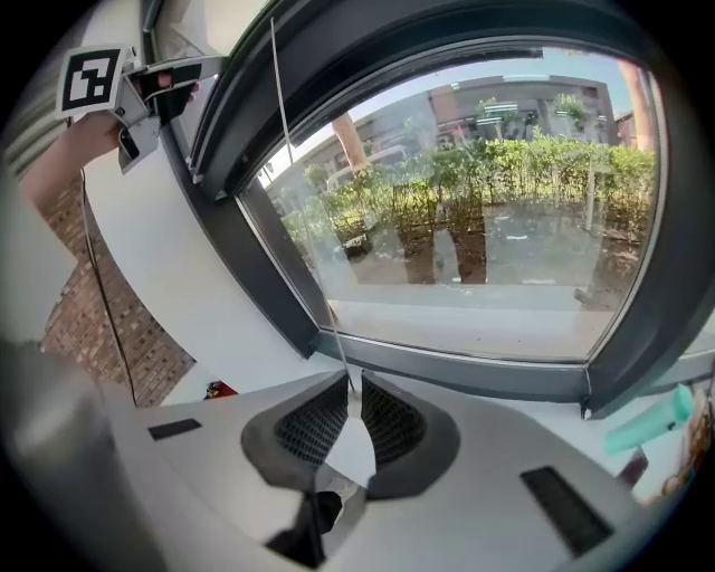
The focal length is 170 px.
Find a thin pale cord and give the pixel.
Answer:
(303, 207)

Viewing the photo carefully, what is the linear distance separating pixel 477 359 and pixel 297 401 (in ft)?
1.476

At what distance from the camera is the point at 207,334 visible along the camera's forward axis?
1.194 feet

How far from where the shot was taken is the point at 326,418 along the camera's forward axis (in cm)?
7.7

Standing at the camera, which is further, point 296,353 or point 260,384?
point 296,353

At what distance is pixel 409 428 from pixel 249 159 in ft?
1.359

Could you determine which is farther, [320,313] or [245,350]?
[320,313]

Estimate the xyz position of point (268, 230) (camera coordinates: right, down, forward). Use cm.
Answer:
(-26.9, -17.3, 45.9)

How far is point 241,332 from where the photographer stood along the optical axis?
44.9 cm

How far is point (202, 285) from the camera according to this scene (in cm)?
36.2

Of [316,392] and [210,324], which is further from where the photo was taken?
[210,324]

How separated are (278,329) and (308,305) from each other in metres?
0.135

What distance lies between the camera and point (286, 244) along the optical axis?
49.4 cm

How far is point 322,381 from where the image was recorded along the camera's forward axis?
0.091 metres

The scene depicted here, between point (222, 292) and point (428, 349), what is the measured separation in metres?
0.601

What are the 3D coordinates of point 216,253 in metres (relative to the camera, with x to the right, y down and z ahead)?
(-0.403, -0.100, 0.391)

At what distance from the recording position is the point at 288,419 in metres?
0.053

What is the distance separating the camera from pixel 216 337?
0.384m
